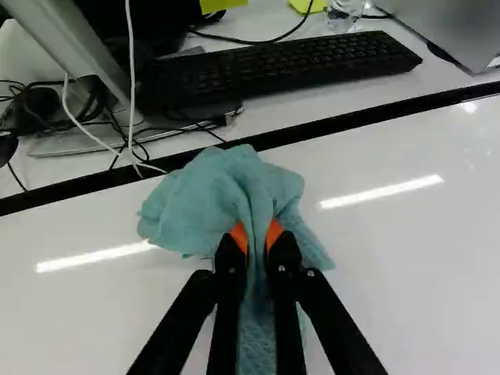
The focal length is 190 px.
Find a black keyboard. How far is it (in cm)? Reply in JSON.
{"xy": [240, 73], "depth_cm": 28.2}
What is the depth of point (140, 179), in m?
0.268
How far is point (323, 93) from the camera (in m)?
0.298
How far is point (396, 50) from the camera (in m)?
0.296
